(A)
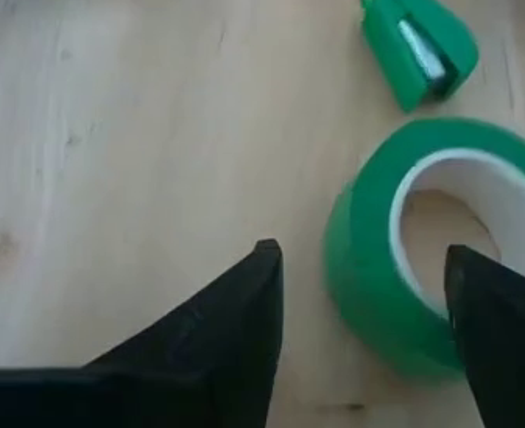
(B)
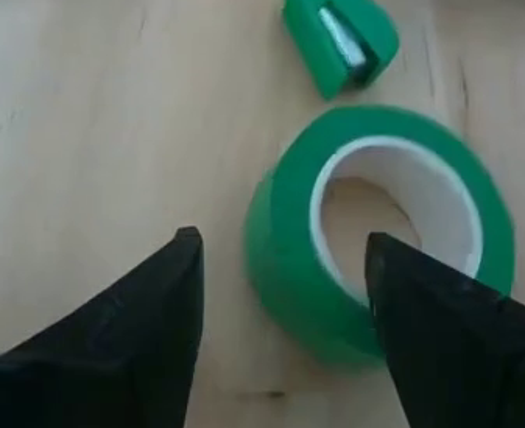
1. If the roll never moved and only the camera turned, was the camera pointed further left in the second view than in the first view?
no
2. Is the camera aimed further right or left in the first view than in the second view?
left
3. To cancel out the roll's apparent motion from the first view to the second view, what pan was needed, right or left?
left
